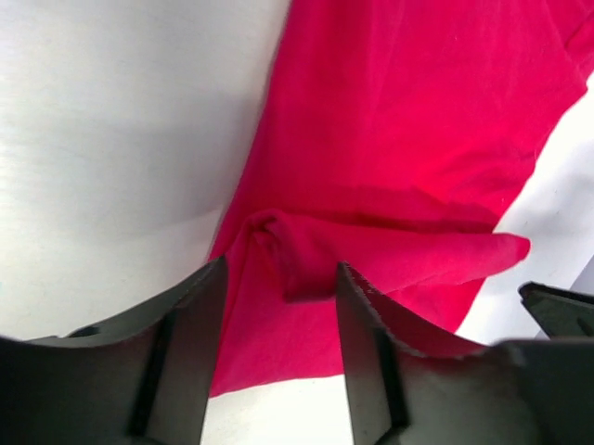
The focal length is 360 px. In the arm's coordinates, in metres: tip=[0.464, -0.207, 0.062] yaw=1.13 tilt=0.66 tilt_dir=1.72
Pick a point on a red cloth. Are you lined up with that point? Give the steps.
Red cloth: at (411, 115)
Going straight down, the gripper lands at: (249, 235)
Error right in the picture ~ 0.103 m
Error up in the picture ~ 0.042 m
Picture right, in the arm's axes = (cos(yaw), sin(yaw)) = (cos(1.13), sin(1.13)) = (0.427, 0.904)
Picture up, in the arm's axes = (-sin(yaw), cos(yaw)) = (-0.904, 0.427)
Move = error right * picture right + error up * picture up = 0.103 * (0.427, 0.904) + 0.042 * (-0.904, 0.427) = (0.006, 0.111) m
New position = tip + move = (0.464, -0.207) + (0.006, 0.111) = (0.470, -0.096) m
Length of the move = sqrt(0.006**2 + 0.111**2) = 0.111 m
Lined up (within 0.02 m)? 0.111 >= 0.02, so no
